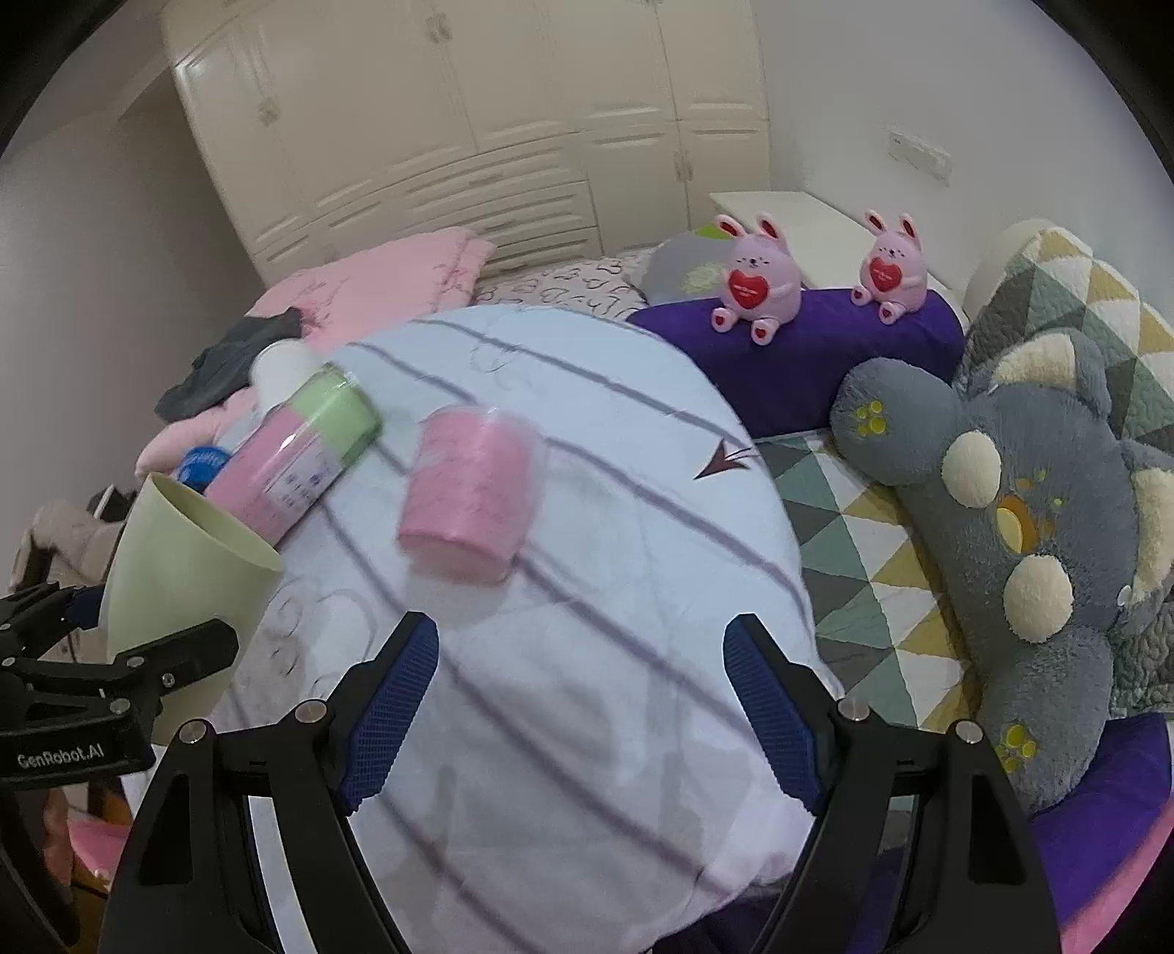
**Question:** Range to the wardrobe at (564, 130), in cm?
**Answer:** 132.2 centimetres

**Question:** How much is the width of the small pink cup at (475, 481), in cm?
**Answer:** 6.2 centimetres

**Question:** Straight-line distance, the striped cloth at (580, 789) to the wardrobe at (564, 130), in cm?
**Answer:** 195.2 centimetres

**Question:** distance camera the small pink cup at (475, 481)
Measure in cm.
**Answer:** 19.2 centimetres

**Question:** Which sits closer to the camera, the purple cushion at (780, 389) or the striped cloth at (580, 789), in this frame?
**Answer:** The striped cloth

